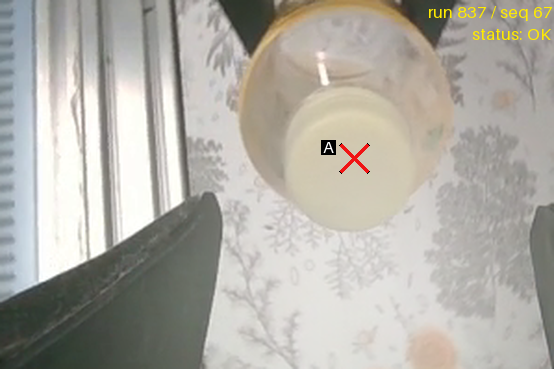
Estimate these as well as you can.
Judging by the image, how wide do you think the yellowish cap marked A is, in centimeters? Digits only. 2.9
